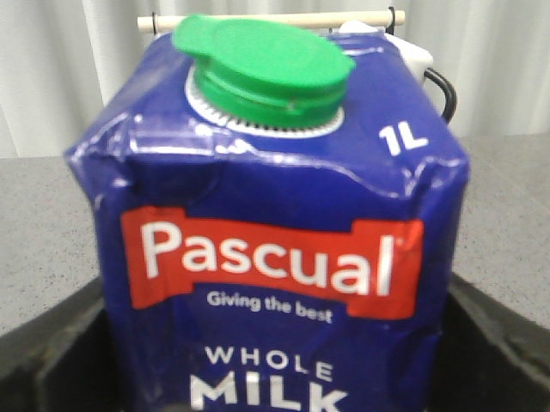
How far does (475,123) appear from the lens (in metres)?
0.617

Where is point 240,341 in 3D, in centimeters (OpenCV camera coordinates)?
(-0.7, 3.0, 8.3)

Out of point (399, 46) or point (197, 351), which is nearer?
point (197, 351)

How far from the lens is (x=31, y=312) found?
30.7 cm

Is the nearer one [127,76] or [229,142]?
[229,142]

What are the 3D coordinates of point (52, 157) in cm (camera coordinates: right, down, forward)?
(-29.0, -3.8, 55.2)

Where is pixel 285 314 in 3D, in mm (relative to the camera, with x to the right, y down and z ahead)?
(2, 24, 80)

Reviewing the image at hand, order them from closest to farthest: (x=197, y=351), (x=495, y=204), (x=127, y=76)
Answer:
(x=197, y=351)
(x=495, y=204)
(x=127, y=76)

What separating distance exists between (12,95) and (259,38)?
0.544 metres

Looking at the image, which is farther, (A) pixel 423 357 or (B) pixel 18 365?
(A) pixel 423 357

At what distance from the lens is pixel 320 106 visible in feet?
0.240

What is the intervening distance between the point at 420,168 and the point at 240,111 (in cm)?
3.2

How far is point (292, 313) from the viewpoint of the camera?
0.261 ft

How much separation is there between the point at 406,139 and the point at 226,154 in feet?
0.103

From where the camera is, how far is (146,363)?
0.085 meters

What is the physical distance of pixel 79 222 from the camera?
1.352 ft

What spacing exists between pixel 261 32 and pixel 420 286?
0.055 metres

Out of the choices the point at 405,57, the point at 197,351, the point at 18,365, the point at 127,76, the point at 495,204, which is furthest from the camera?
the point at 127,76

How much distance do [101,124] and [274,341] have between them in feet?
0.169

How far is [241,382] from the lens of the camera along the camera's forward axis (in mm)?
87

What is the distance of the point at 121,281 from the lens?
78 mm

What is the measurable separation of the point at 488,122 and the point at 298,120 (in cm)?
65.4

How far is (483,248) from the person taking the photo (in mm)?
368
